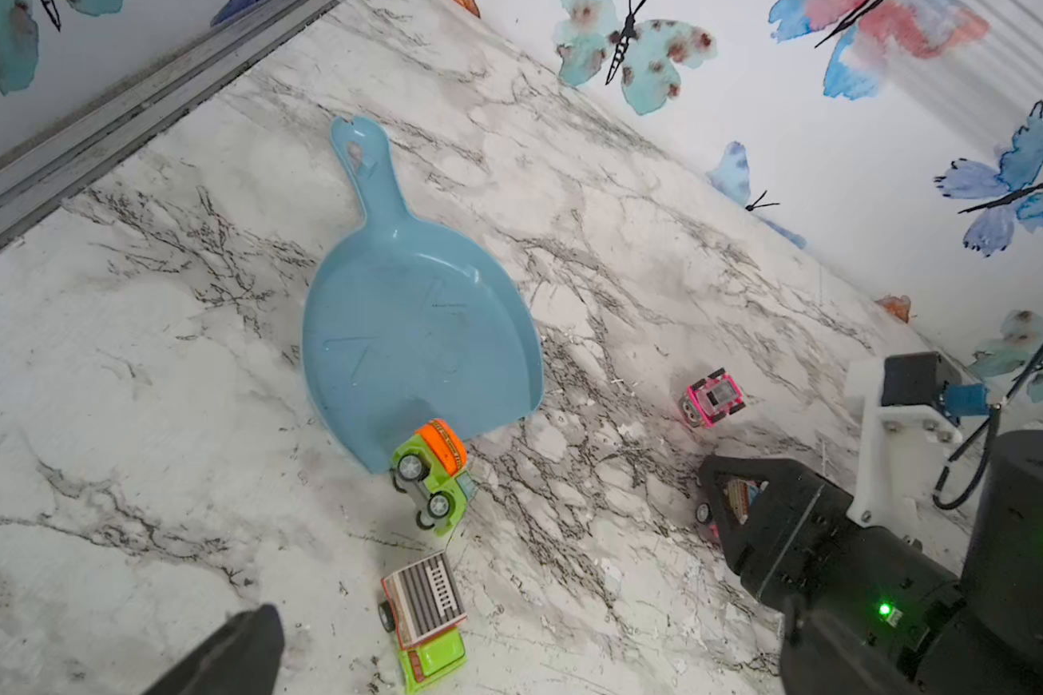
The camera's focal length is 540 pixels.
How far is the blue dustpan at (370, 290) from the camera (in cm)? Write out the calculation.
True span ≈ 11.8 cm
Edges: (304, 316), (481, 248)
Apparent span = sqrt((481 - 304)^2 + (316 - 248)^2) = 190 px
Distance from the camera = focal length * true span / apparent span = 540 * 11.8 / 190 = 33.5 cm
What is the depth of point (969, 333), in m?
0.576
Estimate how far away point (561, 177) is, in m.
0.462
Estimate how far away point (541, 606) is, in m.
0.288
